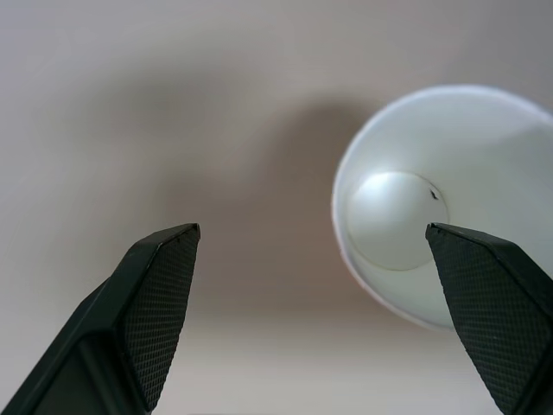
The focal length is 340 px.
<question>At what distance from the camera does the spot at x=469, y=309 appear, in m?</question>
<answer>0.082 m.</answer>
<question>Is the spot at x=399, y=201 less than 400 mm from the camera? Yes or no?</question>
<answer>Yes.</answer>
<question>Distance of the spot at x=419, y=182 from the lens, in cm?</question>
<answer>18.6 cm.</answer>
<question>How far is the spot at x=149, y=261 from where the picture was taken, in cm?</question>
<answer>6.9 cm.</answer>
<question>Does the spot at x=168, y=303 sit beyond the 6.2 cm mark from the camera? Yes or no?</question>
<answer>Yes.</answer>
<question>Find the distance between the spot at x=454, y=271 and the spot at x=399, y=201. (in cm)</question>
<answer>10.1 cm.</answer>
